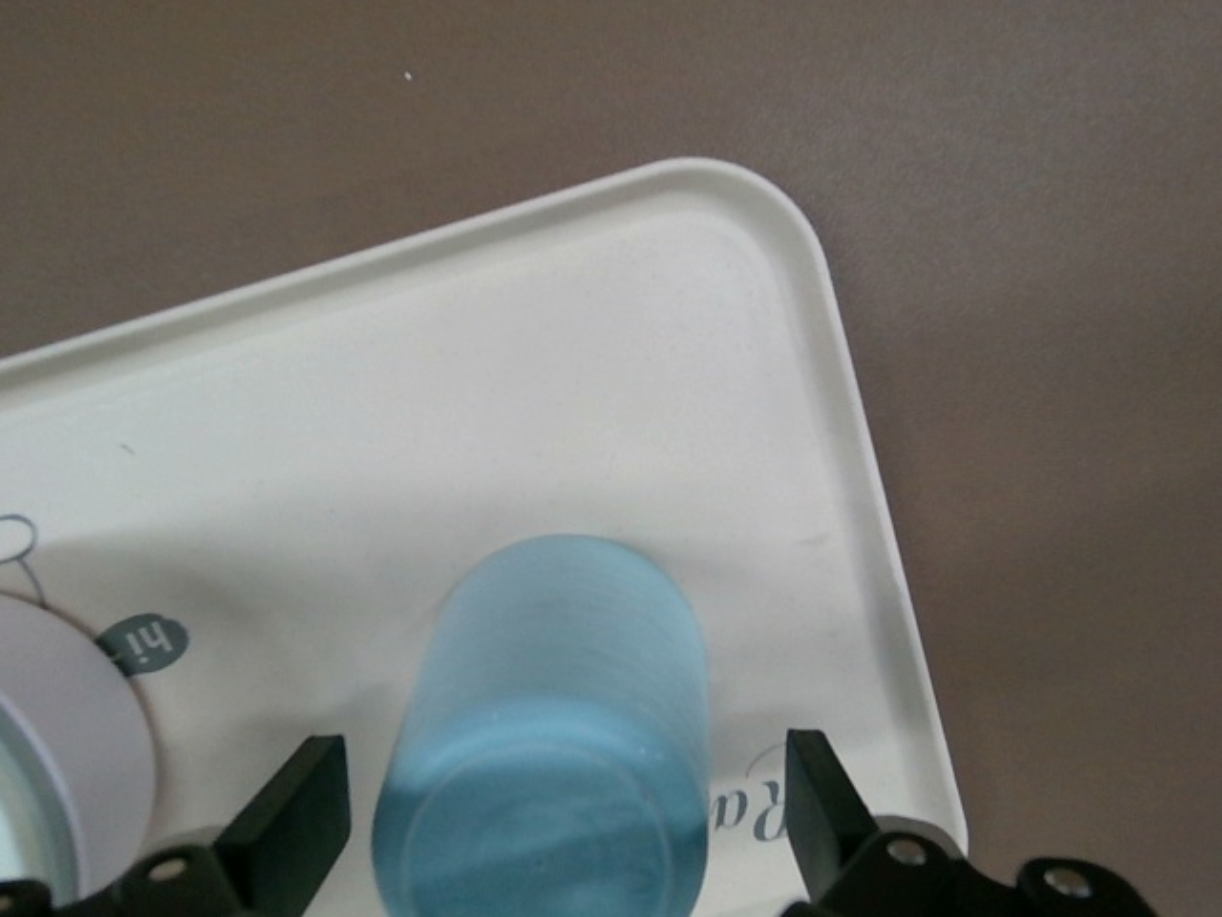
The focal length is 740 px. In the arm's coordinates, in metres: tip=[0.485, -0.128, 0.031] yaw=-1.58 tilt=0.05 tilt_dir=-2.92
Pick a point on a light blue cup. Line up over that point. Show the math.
Light blue cup: at (545, 791)
Where the gripper would land: (570, 746)
Offset right in the image ≈ -0.001 m
Offset up in the image ≈ 0.018 m, after correcting for the viewing angle (in raw pixels, the point is below the landing spot)
Image right, in the arm's axes = (cos(yaw), sin(yaw)) = (cos(-1.58), sin(-1.58)) = (-0.009, -1.000)
Image up, in the arm's axes = (-sin(yaw), cos(yaw)) = (1.000, -0.009)
Move = offset right × image right + offset up × image up = -0.001 × (-0.009, -1.000) + 0.018 × (1.000, -0.009) = (0.018, 0.001) m
Goal = tip + move = (0.485, -0.128) + (0.018, 0.001) = (0.503, -0.127) m
Length of the move = √(0.018² + 0.001²) = 0.018 m
Lined up before the move (within 0.02 m)? 0.018 < 0.02, so yes
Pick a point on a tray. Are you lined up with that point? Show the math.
Tray: at (264, 472)
Where the gripper would land: (570, 746)
Offset right in the image ≈ -0.080 m
Offset up in the image ≈ 0.058 m
Image right, in the arm's axes = (cos(yaw), sin(yaw)) = (cos(-1.58), sin(-1.58)) = (-0.009, -1.000)
Image up, in the arm's axes = (-sin(yaw), cos(yaw)) = (1.000, -0.009)
Move = offset right × image right + offset up × image up = -0.080 × (-0.009, -1.000) + 0.058 × (1.000, -0.009) = (0.059, 0.079) m
Goal = tip + move = (0.485, -0.128) + (0.059, 0.079) = (0.544, -0.049) m
Length of the move = √(0.059² + 0.079²) = 0.099 m
Lined up (within 0.02 m)? 0.099 ≥ 0.02, so no
